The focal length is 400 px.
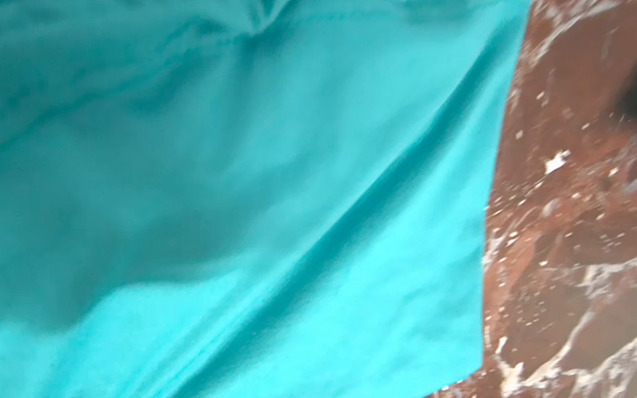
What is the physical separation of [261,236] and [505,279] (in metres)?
0.16

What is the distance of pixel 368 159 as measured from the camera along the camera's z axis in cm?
13.0

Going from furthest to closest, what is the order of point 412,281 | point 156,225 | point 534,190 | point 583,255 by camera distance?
point 583,255
point 534,190
point 412,281
point 156,225

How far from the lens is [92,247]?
0.10 m

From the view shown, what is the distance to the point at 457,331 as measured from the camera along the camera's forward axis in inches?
7.26

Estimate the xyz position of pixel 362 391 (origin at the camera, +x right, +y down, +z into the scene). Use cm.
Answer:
(1.8, 7.4, 16.4)

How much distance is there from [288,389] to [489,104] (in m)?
0.13

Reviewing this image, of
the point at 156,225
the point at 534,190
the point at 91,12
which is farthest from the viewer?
the point at 534,190

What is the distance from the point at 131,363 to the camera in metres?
0.12

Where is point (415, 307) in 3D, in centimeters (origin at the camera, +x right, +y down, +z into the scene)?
(3.9, 4.2, 16.8)

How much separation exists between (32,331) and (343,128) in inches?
3.94

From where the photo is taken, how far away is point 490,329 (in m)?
0.23

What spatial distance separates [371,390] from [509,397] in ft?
0.46

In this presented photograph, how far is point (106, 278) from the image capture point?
0.10 meters

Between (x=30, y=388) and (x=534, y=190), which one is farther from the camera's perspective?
(x=534, y=190)

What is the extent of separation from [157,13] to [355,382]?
13.9 centimetres

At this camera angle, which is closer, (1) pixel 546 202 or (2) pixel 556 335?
(1) pixel 546 202

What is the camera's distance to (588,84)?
0.669 ft

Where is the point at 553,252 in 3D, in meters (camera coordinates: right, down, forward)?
(0.131, 0.028, 0.232)

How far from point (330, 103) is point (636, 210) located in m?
0.24

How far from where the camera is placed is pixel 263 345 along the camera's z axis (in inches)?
5.50

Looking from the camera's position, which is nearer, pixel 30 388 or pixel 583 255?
pixel 30 388

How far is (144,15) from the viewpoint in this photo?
94 millimetres
